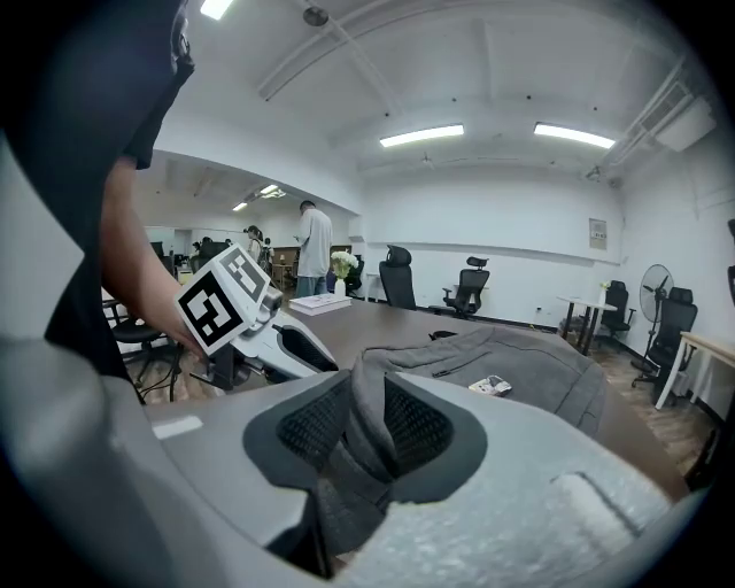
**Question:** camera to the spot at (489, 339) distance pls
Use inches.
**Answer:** The spot at (489, 339) lies at roughly 14.2 in from the camera.

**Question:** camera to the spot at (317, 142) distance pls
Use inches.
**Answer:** The spot at (317, 142) lies at roughly 98.4 in from the camera.

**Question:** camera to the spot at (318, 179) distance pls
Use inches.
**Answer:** The spot at (318, 179) lies at roughly 107.5 in from the camera.

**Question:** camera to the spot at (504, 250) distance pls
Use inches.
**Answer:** The spot at (504, 250) lies at roughly 104.9 in from the camera.

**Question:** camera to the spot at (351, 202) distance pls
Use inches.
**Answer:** The spot at (351, 202) lies at roughly 140.8 in from the camera.

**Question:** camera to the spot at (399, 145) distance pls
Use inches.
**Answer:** The spot at (399, 145) lies at roughly 105.3 in from the camera.

